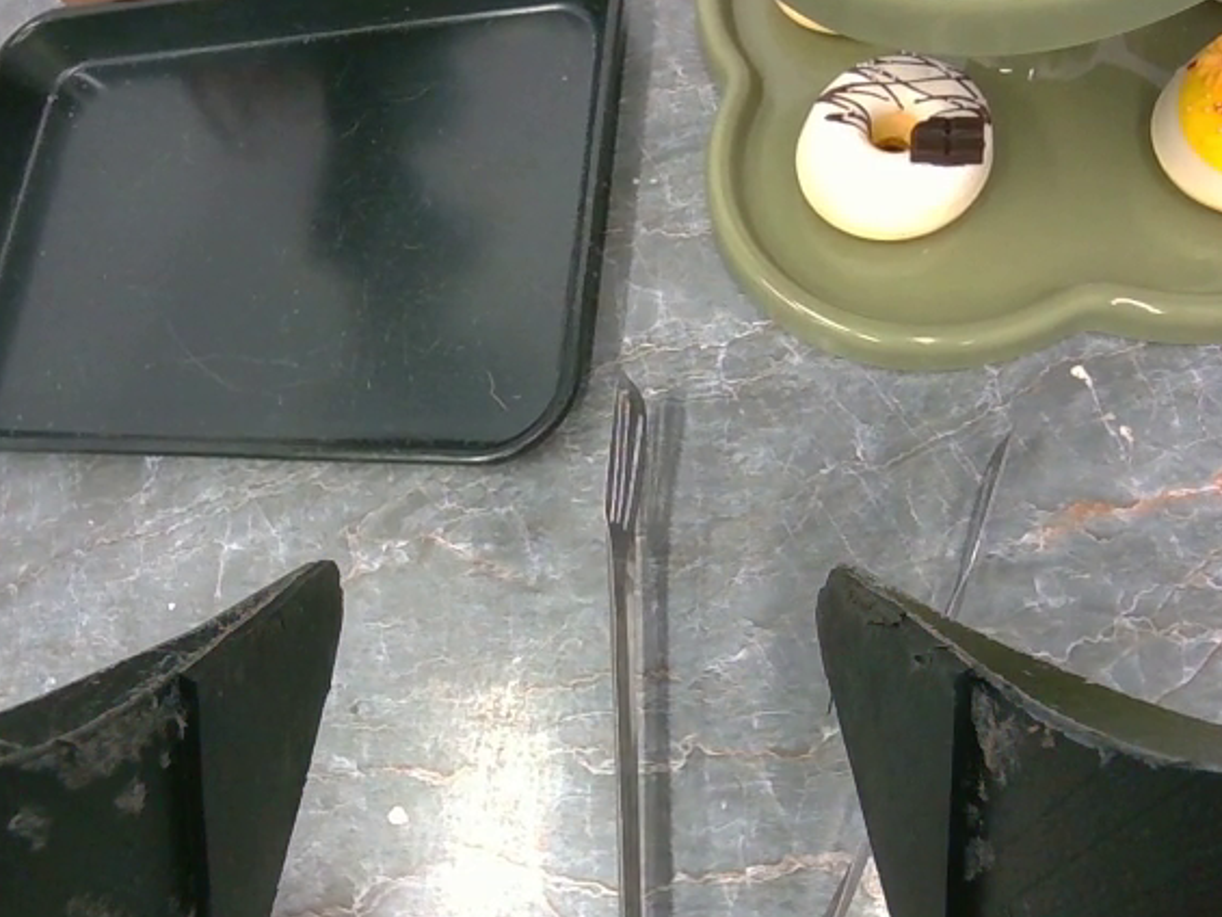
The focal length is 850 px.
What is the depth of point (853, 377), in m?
0.310
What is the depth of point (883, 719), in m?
0.119
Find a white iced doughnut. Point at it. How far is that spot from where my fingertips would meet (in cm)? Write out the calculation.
Where the fingertips would meet: at (574, 585), depth ≈ 14.9 cm
White iced doughnut: at (896, 145), depth ≈ 30.2 cm
Forward = object depth - fingertip depth = 30.2 - 14.9 = 15.3 cm
Right of the fingertips ≈ 11.3 cm
Down from the fingertips ≈ -13.9 cm
Straight-line distance = sqrt(forward^2 + right^2 + down^2) = sqrt(15.3^2 + 11.3^2 + (-13.9)^2) = 23.6 cm
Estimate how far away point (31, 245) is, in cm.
43.6
